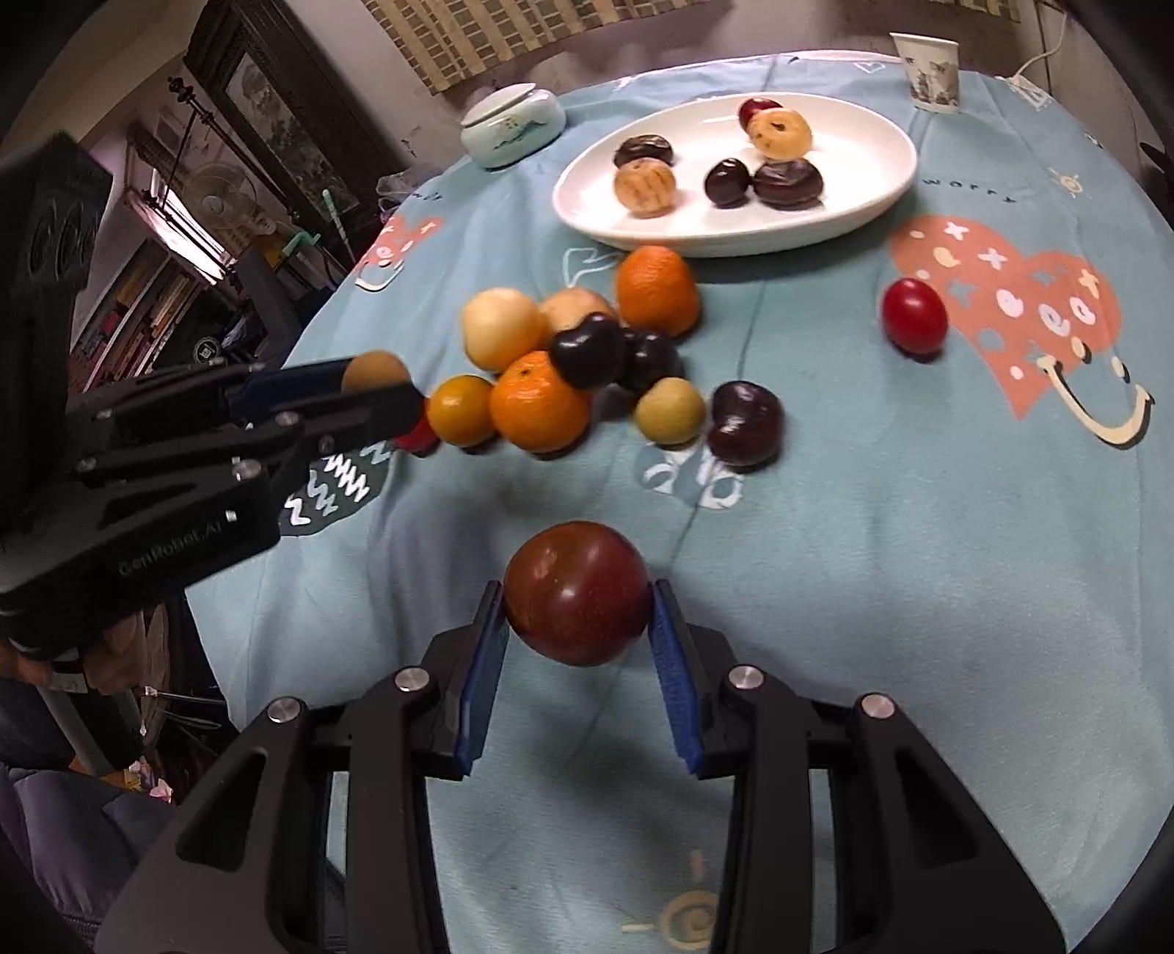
Operator: If the camera had to dodge the plate @ (866, 157), which way should it dodge, left or right?
Robot: Left.
Operator: Which way does the plate @ (866, 157) travel if it's shoved inward, toward the photo's middle, left or right?
Robot: Left.
